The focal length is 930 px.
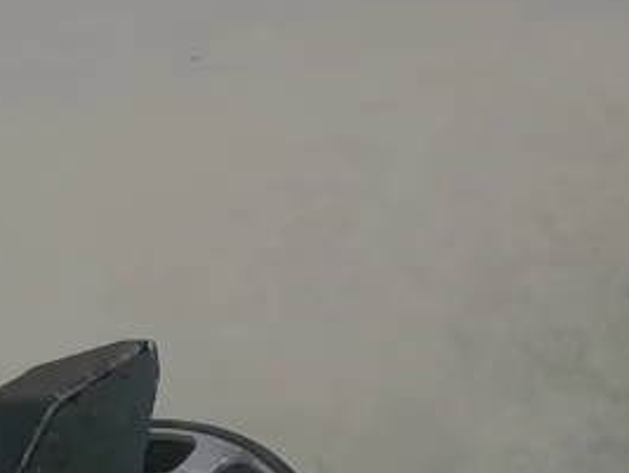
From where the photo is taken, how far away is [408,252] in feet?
0.82

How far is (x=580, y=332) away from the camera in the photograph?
230 mm

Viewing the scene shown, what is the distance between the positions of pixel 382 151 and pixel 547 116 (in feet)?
0.23

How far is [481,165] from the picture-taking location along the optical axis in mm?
293

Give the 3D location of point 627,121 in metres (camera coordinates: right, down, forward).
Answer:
(0.112, -0.041, 0.328)

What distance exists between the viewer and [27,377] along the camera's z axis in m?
0.09

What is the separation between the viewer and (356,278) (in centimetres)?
24.0

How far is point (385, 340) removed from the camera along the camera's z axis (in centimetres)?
22.1

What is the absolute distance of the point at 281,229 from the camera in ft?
0.84

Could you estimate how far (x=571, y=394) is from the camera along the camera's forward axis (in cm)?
21.1

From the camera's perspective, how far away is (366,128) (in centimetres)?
30.7

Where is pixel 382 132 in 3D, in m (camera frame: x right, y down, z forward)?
(0.023, -0.033, 0.305)

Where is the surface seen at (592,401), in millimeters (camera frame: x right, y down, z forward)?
(64, 38, 210)

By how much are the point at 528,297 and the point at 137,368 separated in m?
0.16
